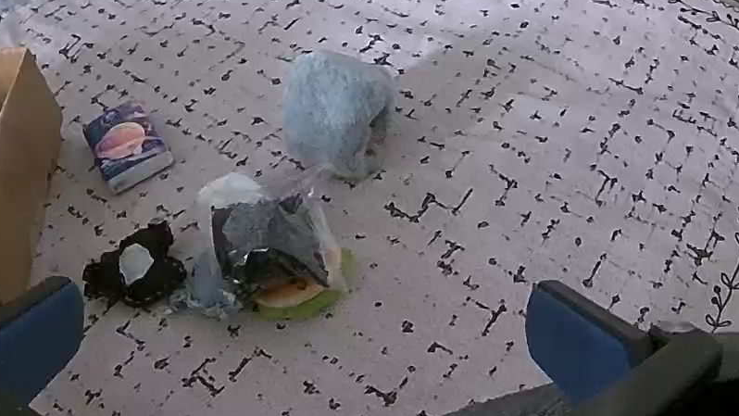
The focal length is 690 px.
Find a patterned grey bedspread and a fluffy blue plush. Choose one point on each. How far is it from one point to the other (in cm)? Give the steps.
Patterned grey bedspread: pixel (608, 127), depth ≈ 46.5 cm
Fluffy blue plush: pixel (336, 102), depth ≈ 42.7 cm
Gap in the image plane ≈ 20.0 cm
Depth gap = 46.5 - 42.7 = 3.8 cm
Distance = sqrt(gap in the image plane^2 + depth gap^2) = sqrt(20.0^2 + 3.8^2) = 20.4 cm
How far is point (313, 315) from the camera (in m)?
0.396
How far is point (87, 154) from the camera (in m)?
0.531
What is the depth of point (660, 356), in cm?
7.5
